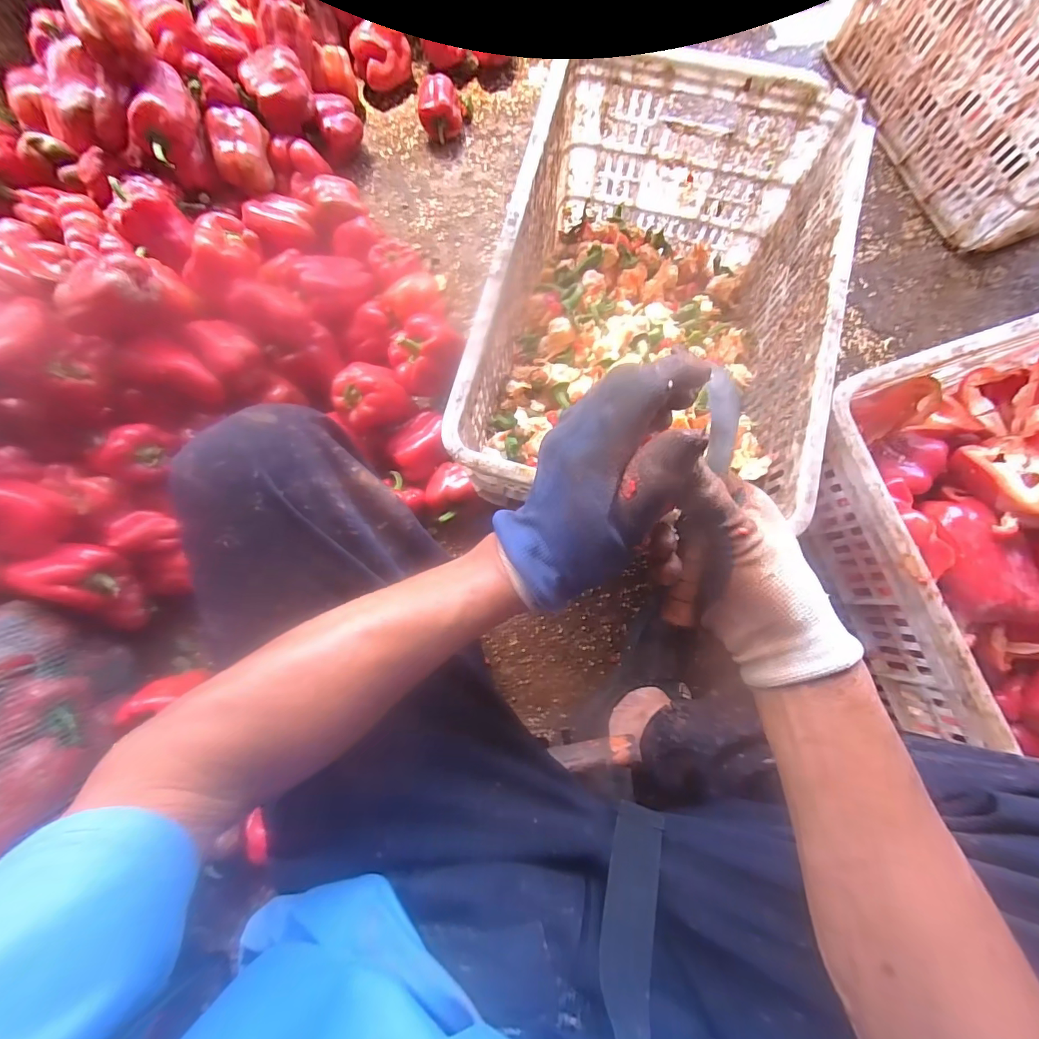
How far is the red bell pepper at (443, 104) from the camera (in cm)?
83.5
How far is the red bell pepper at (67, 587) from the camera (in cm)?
68.3
